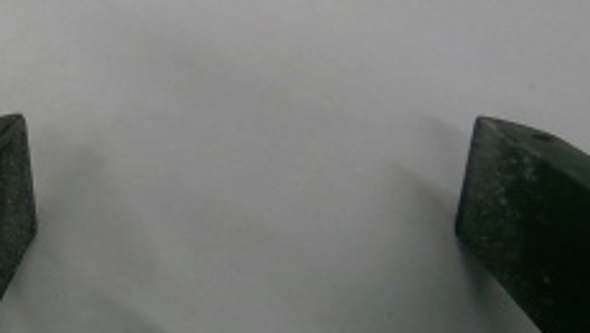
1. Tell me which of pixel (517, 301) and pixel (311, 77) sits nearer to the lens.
Pixel (517, 301).
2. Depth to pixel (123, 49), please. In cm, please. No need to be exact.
About 11 centimetres.
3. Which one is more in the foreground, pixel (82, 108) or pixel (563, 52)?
Pixel (82, 108).
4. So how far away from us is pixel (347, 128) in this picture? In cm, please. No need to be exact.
About 11 centimetres.
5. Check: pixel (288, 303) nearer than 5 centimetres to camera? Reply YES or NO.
NO.
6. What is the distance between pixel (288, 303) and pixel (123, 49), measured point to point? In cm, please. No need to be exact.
About 6 centimetres.
